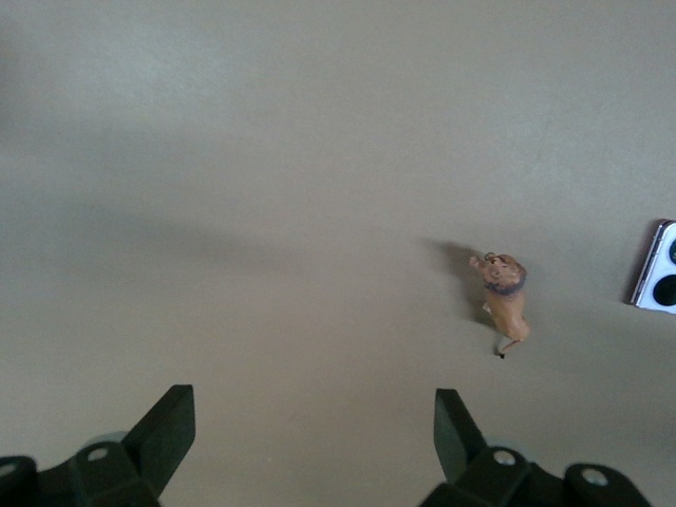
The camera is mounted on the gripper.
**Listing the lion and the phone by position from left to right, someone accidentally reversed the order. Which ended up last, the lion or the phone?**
the lion

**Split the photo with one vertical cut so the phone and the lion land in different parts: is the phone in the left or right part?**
right

